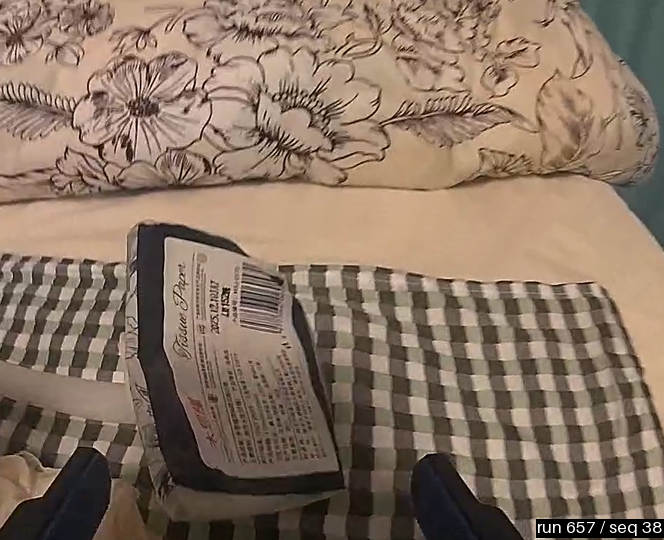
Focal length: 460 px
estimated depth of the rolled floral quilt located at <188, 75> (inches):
12
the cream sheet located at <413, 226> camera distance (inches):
13
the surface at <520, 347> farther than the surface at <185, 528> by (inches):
3
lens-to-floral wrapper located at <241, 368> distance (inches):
7
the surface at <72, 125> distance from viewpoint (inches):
12
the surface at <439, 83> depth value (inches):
14
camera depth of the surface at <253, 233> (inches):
12
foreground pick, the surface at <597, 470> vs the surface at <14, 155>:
surface at <597, 470>
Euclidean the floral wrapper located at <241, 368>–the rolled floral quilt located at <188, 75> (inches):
10
